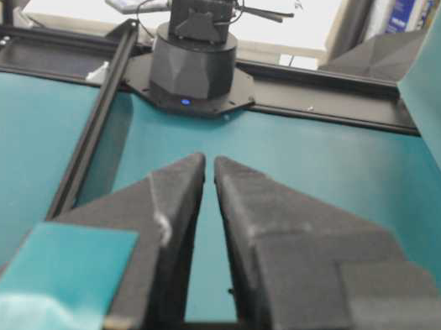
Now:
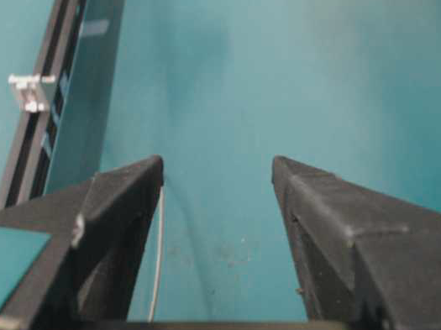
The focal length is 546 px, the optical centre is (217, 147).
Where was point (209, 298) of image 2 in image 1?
out of view
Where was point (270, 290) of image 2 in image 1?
out of view
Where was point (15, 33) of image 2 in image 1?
[15, 213]
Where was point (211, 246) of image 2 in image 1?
out of view
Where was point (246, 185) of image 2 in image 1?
out of view
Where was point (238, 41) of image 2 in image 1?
[197, 247]
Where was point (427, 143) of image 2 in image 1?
out of view
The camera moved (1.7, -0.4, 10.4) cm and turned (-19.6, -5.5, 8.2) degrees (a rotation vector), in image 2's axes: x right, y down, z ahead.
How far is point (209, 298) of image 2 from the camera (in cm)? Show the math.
Same point in image 1: out of view, so can't triangulate
Estimated depth ≈ 31.1 cm
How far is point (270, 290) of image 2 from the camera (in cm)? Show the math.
Same point in image 1: out of view, so can't triangulate
Estimated depth ≈ 31.4 cm
